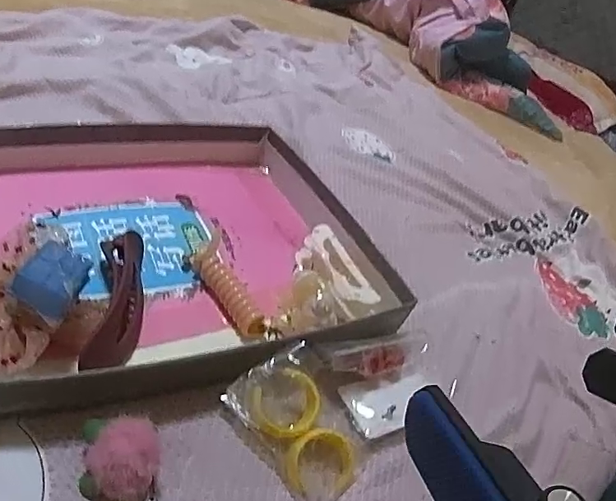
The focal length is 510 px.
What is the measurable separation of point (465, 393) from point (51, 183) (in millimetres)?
340

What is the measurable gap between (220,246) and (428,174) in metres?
0.289

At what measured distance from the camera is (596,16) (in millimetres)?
1385

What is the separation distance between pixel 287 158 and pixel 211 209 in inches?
3.67

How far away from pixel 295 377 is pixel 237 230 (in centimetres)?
15.2

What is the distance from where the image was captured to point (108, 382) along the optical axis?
0.216 metres

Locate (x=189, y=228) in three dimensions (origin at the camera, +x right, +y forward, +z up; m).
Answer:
(-0.085, 0.360, 0.016)

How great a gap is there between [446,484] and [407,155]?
0.509 metres

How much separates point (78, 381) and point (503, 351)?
0.310 metres

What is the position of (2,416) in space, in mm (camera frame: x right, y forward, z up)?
(-141, 199, -81)

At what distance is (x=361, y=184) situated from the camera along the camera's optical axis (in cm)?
49.0

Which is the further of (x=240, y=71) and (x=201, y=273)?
(x=240, y=71)

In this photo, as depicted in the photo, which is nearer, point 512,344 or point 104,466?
point 104,466

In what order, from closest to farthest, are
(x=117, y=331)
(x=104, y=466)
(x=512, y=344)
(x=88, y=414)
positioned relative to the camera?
(x=104, y=466)
(x=88, y=414)
(x=117, y=331)
(x=512, y=344)

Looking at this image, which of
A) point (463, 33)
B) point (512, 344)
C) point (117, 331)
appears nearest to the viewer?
point (117, 331)

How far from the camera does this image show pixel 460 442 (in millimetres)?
93

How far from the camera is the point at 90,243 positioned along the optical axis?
1.026ft

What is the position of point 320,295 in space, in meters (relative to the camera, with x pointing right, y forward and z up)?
(0.008, 0.301, -0.027)

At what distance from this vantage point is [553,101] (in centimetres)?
124.8

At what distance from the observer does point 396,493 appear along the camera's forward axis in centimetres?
25.5

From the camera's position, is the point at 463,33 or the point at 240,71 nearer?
the point at 240,71

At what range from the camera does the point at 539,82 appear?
1.297 m

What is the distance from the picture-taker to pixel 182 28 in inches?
25.49
